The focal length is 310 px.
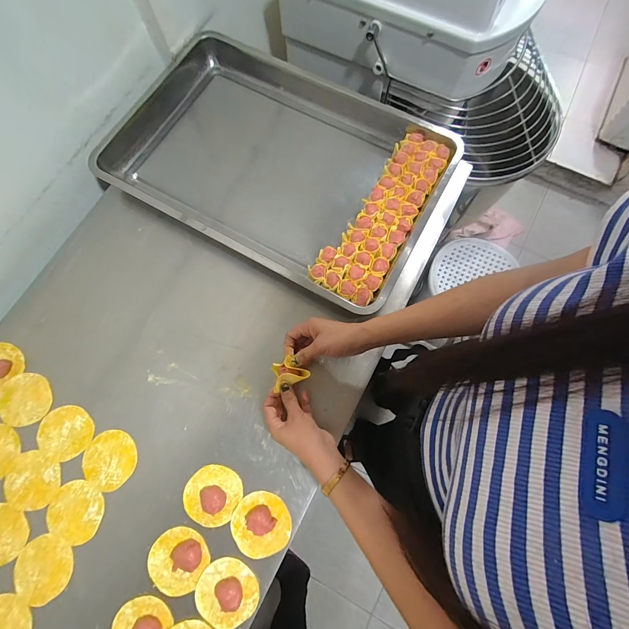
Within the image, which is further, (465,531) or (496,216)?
(496,216)

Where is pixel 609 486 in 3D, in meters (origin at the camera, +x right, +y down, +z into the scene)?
(0.133, 0.078, 0.139)

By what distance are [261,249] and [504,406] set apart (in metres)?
0.47

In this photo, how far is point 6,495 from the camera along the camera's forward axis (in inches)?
18.18

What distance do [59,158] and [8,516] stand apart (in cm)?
58.6

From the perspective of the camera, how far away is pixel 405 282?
548mm

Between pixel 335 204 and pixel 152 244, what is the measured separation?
0.35m

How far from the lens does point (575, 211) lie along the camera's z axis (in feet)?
4.58

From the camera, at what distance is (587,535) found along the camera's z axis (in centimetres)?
13.8

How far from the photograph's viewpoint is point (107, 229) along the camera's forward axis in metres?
0.59

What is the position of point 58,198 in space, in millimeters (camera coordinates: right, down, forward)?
(-477, -216, 578)

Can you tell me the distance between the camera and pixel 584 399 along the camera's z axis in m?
0.16

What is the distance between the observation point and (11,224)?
0.54m

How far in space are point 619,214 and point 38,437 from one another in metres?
0.77

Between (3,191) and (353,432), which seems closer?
(3,191)

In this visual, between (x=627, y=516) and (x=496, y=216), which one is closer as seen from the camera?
(x=627, y=516)

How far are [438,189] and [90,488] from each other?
28.63 inches

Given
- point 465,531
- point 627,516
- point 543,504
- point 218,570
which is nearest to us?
point 627,516

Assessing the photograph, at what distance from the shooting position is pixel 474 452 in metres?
0.20

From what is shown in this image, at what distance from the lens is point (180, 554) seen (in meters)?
0.43

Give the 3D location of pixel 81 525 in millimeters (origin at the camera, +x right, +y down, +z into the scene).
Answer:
(-342, 309, 453)

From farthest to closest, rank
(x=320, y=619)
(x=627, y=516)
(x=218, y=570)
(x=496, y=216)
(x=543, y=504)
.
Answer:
(x=496, y=216) → (x=320, y=619) → (x=218, y=570) → (x=543, y=504) → (x=627, y=516)

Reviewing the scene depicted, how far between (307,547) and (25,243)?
1215 mm
